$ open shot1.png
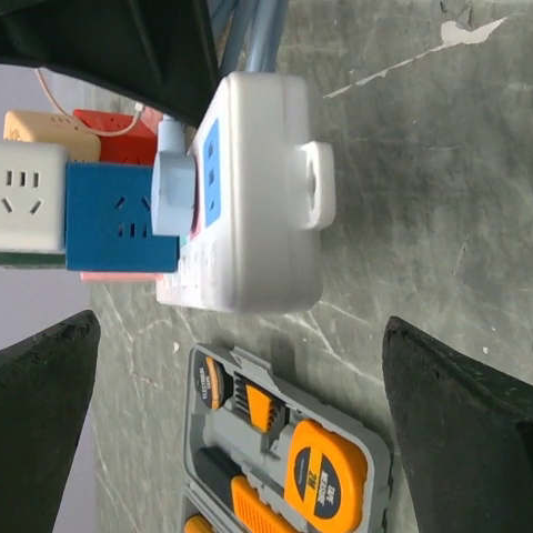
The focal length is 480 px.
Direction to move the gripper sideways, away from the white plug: right.
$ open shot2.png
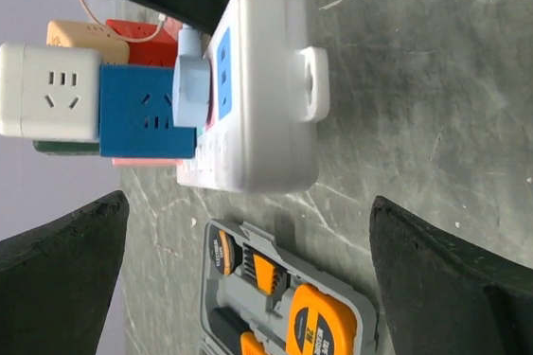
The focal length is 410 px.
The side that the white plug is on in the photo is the left.
